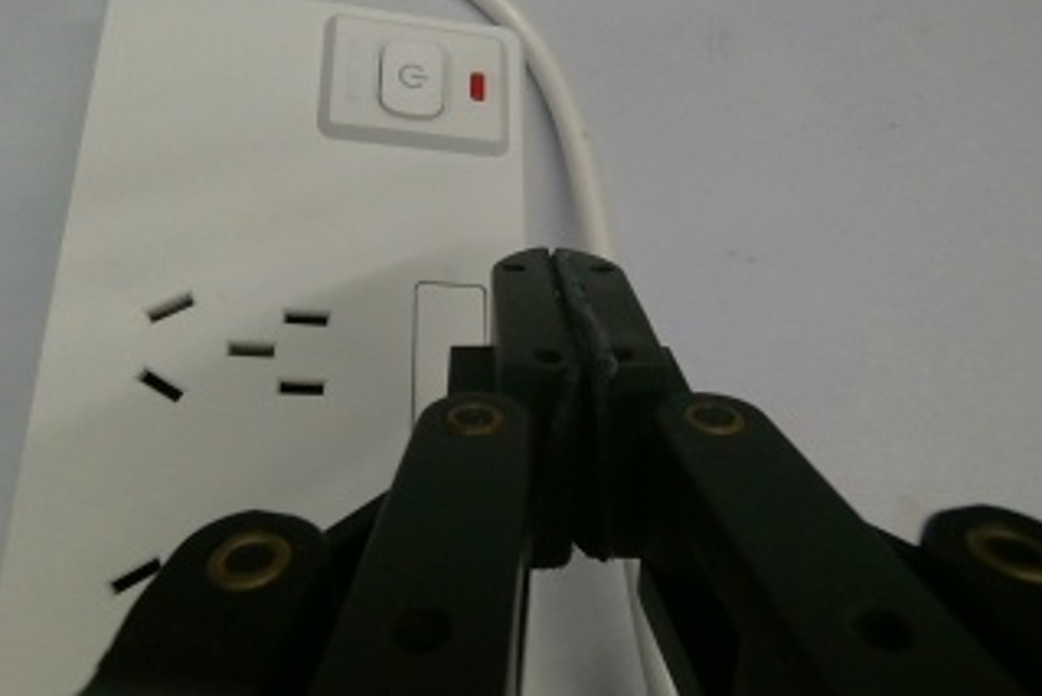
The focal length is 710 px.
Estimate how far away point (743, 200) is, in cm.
19.1
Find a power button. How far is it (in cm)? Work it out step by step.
Pixel: (413, 60)
Edges: (380, 80), (442, 80)
Size in the image = 442 − 380 = 62 px
Actual size ≈ 1.3 cm
Distance from the camera = focal length × actual size / size in the image = 710 × 1.3 / 62 = 14.9 cm
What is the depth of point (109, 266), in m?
0.125
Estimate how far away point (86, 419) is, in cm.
11.7
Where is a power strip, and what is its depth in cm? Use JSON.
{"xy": [292, 227], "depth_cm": 13.5}
